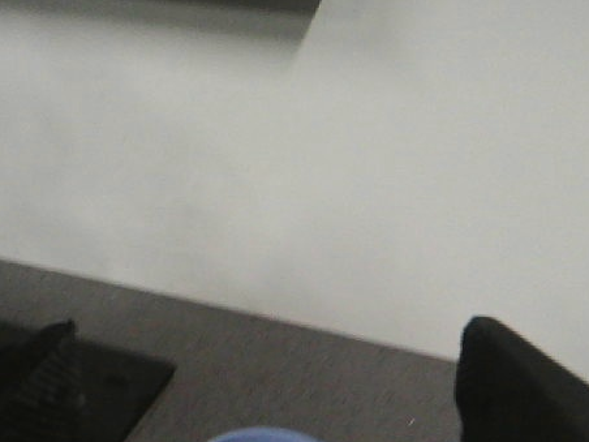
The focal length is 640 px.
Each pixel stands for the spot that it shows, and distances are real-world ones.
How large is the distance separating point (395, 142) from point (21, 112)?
0.339 metres

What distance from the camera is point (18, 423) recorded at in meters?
0.086

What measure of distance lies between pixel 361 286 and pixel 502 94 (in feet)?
0.651

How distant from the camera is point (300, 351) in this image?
54.5cm

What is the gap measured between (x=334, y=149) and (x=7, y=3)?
30.8 centimetres

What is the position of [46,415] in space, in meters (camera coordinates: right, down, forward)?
(-0.037, 0.029, 0.095)

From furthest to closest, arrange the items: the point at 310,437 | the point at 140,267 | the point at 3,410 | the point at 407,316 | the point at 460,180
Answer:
the point at 140,267, the point at 407,316, the point at 460,180, the point at 310,437, the point at 3,410

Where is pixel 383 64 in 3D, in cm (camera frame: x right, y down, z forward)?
(6.8, -12.0, 48.5)

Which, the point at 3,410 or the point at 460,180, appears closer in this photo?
the point at 3,410

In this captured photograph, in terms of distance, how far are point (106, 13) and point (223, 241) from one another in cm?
22.0

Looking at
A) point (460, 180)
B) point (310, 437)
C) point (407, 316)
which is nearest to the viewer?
point (310, 437)

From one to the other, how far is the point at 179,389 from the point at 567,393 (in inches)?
17.17

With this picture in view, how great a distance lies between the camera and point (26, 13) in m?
0.538

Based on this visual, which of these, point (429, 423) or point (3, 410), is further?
point (429, 423)

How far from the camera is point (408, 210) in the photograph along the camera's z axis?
52.6cm

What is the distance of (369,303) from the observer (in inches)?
22.36

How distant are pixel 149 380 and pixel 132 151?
0.200 m

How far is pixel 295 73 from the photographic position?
50.4cm

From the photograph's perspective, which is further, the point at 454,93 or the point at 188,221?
the point at 188,221

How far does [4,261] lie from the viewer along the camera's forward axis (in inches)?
25.06

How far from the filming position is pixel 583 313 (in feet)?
1.721

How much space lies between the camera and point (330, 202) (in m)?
0.539

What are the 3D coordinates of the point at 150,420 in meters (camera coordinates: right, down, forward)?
(-0.103, 0.142, 0.461)
